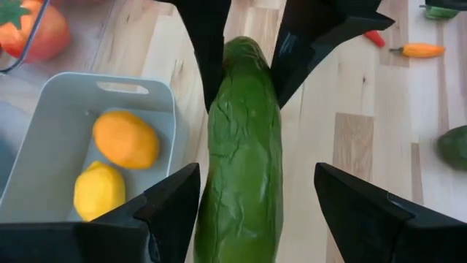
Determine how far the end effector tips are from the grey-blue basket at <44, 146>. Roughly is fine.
~24 cm
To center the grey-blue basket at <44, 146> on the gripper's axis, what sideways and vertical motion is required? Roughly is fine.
21 cm to the left and 4 cm down
